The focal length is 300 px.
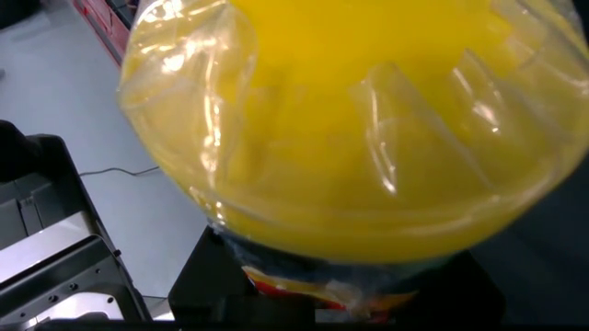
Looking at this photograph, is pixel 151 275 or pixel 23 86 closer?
pixel 151 275

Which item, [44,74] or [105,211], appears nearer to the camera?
[105,211]

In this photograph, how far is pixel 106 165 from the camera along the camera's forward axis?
143.5cm

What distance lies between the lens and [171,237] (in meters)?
1.197

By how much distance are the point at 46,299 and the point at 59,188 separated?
0.555 feet

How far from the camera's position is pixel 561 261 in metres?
0.218

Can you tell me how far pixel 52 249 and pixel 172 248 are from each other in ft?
2.584

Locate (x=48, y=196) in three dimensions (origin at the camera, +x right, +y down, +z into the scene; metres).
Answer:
(-0.379, 0.049, 0.473)

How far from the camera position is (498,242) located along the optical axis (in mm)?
228

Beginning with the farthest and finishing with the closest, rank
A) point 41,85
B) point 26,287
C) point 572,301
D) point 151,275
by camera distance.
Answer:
point 41,85 → point 151,275 → point 26,287 → point 572,301

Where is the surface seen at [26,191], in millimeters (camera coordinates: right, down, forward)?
(-414, 42, 474)

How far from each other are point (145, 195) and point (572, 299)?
1.386m

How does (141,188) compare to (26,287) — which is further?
(141,188)

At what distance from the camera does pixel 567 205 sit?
243 mm

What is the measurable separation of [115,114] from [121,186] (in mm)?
445

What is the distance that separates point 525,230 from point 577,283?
0.142 ft

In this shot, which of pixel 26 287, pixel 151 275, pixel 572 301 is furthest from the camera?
pixel 151 275

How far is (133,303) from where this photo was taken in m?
0.405

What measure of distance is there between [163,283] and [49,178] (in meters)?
0.756

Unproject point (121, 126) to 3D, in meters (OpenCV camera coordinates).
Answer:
(-0.857, -0.197, 1.536)

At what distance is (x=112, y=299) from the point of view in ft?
1.310

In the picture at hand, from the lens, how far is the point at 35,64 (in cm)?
194.0

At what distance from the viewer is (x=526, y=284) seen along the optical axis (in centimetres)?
21.0
